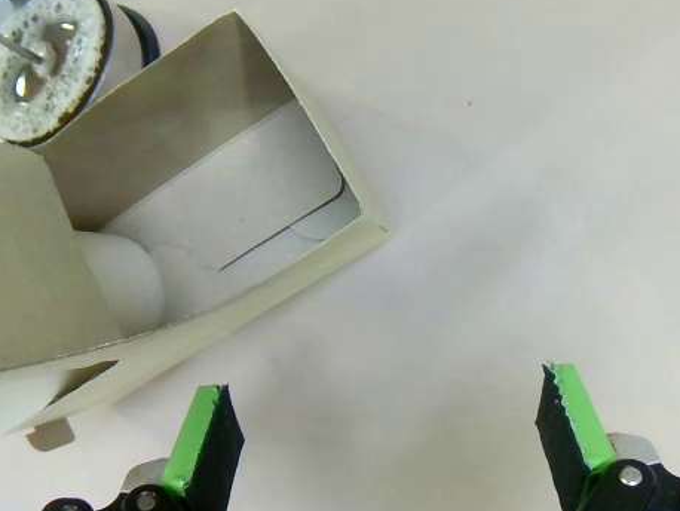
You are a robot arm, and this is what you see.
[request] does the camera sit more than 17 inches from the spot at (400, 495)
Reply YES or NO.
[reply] NO
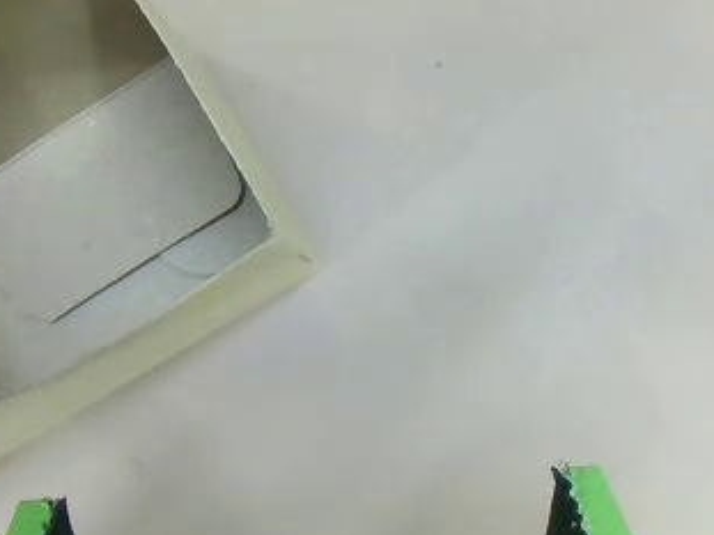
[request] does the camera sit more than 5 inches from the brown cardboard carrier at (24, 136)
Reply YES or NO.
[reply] YES
